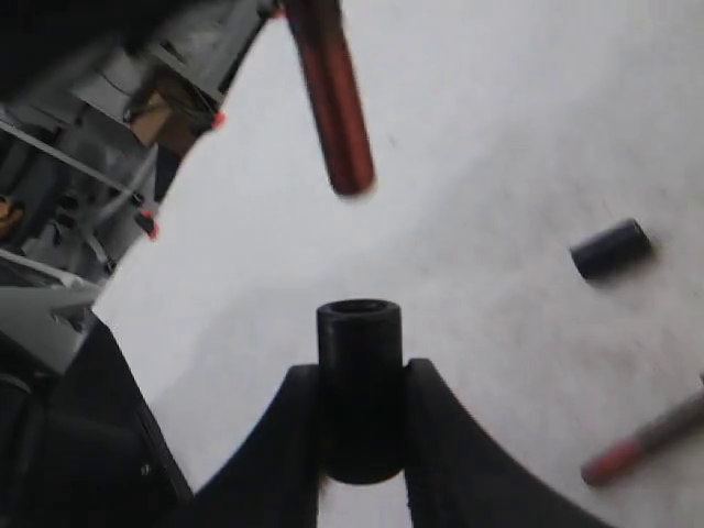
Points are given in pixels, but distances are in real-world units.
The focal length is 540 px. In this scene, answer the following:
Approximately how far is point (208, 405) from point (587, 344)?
0.311m

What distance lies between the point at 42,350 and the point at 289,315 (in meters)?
0.890

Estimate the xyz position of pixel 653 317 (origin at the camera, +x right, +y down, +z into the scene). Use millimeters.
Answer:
(138, 36, 252)

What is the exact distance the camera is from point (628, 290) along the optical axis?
0.868ft

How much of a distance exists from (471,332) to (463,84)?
194mm

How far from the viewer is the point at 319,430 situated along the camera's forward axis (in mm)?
111

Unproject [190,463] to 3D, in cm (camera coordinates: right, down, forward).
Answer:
(-13.2, 17.8, 43.4)

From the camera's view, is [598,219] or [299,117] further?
[299,117]

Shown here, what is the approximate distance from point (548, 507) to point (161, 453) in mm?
457

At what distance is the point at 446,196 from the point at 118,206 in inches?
129.18

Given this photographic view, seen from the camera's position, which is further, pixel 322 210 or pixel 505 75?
pixel 322 210

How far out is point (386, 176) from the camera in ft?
1.378

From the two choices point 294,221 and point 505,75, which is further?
point 294,221

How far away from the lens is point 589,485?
0.241 meters

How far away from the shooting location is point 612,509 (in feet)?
0.759

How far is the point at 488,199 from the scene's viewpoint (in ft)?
1.132

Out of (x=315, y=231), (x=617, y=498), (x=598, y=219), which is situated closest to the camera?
(x=617, y=498)

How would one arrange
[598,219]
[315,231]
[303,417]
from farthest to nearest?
[315,231], [598,219], [303,417]

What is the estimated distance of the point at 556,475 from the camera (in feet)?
0.828

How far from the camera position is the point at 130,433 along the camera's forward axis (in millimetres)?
497

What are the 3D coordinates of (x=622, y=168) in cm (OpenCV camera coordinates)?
(14.3, -3.9, 29.3)

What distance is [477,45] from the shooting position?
0.411 meters

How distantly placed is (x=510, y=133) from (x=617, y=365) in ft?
0.543
